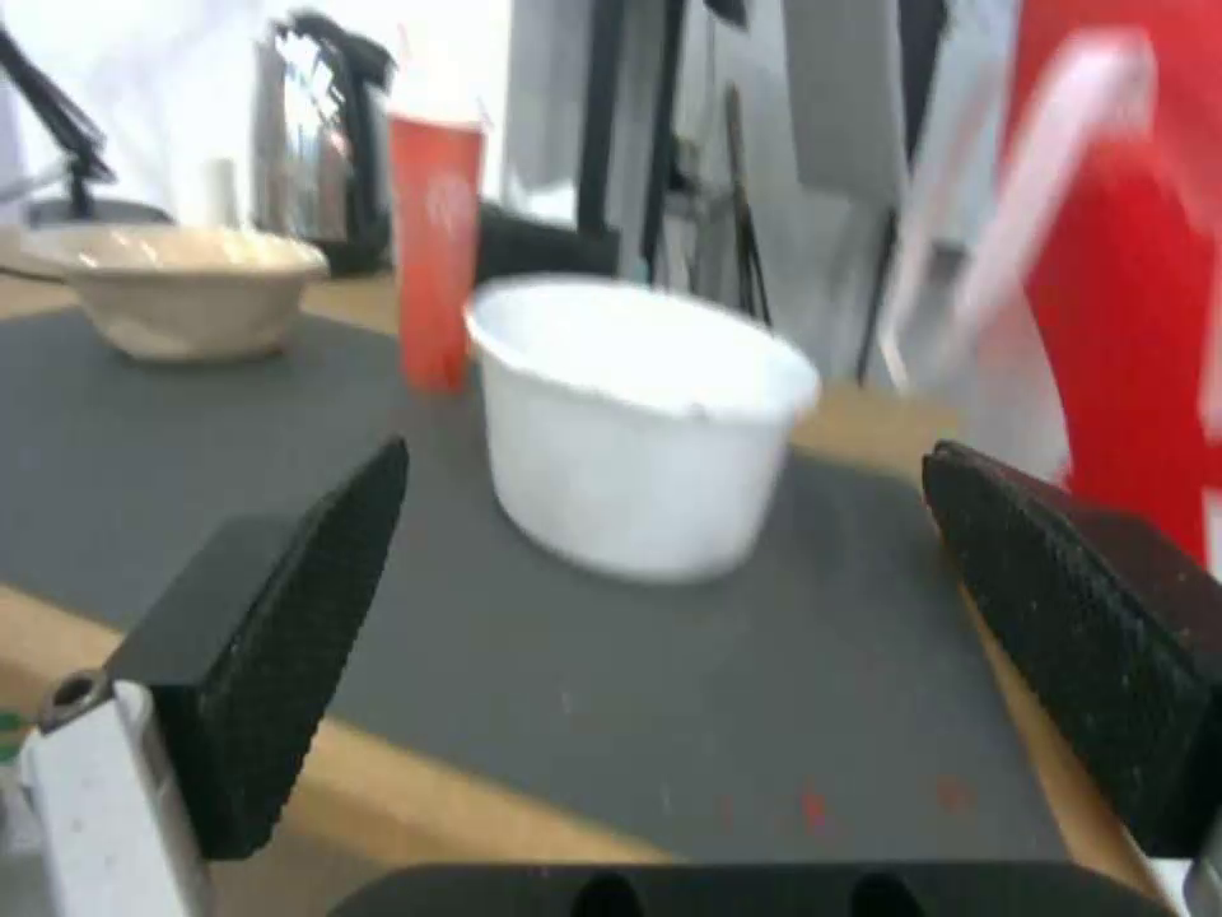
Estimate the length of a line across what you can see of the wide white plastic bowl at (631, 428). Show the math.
Physical span ≈ 18.5 cm
Edges: (481, 363), (773, 489)
Span in pixels = sqrt((773 - 481)^2 + (489 - 363)^2) = 318 px
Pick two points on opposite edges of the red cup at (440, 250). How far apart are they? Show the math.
Physical span ≈ 6.6 cm
Edges: (396, 250), (476, 250)
Span in pixels = 476 - 396 = 80 px
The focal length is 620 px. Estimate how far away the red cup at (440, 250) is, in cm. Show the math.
Distance = focal length * physical span / span in pixels = 620 * 6.6 / 80 = 51.1 cm
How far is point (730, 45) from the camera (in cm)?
278.9
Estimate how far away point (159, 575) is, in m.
0.301
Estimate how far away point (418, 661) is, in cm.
28.4
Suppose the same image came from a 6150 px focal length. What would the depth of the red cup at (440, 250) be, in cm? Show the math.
Distance = focal length * physical span / span in pixels = 6150 * 6.6 / 80 = 507.4 cm
